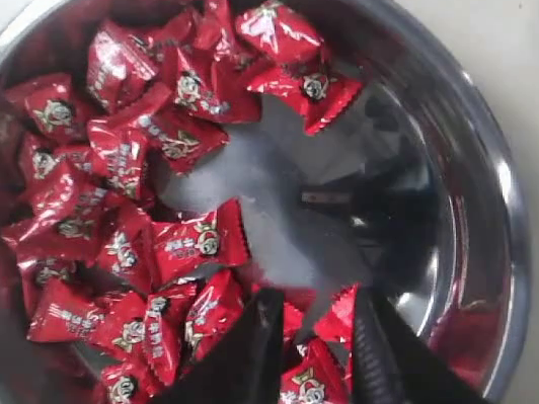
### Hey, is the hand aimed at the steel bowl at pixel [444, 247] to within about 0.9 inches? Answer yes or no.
no

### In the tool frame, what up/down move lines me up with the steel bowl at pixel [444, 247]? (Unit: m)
down 0.022 meters

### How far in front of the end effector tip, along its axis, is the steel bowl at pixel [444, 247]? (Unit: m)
0.082 meters

